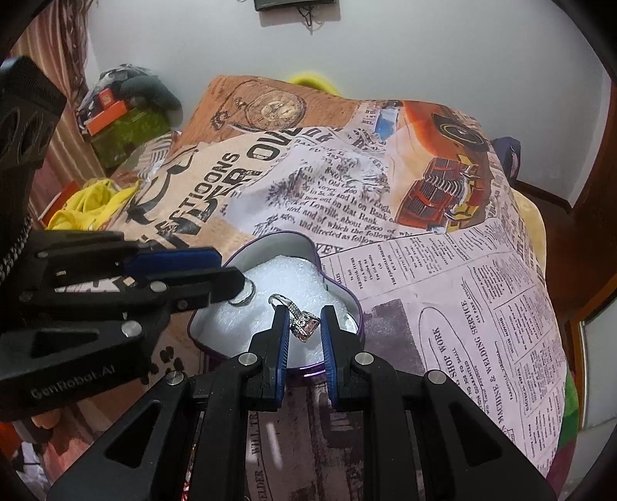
Relative to the camera, pixel (165, 297) sits at a depth of 3.2 inches.
In this photo, of pixel (468, 284) and pixel (117, 127), the one closer to the camera is pixel (468, 284).
The picture puts pixel (349, 137) at a depth of 13.5 inches.
The camera is separated from pixel (473, 322) by 5.1 inches.
Measured from the camera, pixel (248, 152) is 10.6 inches away.
